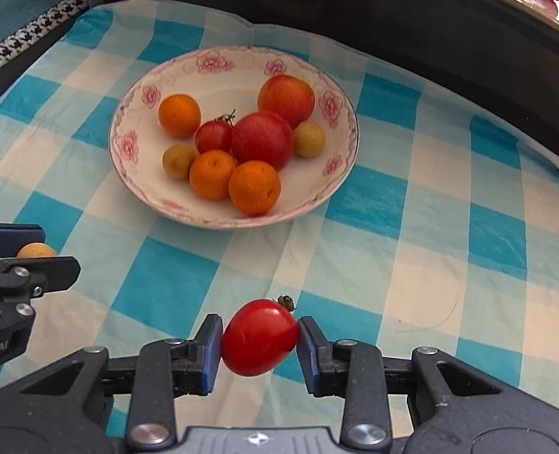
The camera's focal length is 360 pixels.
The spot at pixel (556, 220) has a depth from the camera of 26.9cm.
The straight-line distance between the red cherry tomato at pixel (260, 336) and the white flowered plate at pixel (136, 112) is 21.9cm.
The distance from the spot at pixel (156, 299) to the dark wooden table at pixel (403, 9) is 29.5cm.
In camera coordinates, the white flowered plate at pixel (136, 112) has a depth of 27.0cm.
